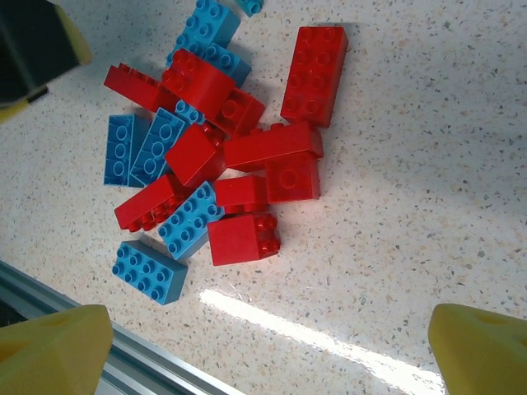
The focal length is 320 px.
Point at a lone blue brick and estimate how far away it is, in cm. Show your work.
Pixel: (149, 272)
Edges: (116, 254), (181, 289)
Size in the image = sqrt((181 - 116)^2 + (289 - 254)^2) = 74 px
Actual size ≈ 6.5 cm
Distance = focal length * actual size / size in the image = 320 * 6.5 / 74 = 28.1 cm
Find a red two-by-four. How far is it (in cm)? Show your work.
Pixel: (313, 74)
Edges: (290, 68), (339, 79)
Size in the image = sqrt((339 - 290)^2 + (79 - 68)^2) = 50 px
Actual size ≈ 3.5 cm
Distance = focal length * actual size / size in the image = 320 * 3.5 / 50 = 22.4 cm
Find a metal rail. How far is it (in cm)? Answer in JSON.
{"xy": [48, 298], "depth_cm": 36.4}
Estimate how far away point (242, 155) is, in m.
0.224
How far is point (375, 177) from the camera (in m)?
0.217
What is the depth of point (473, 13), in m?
0.196
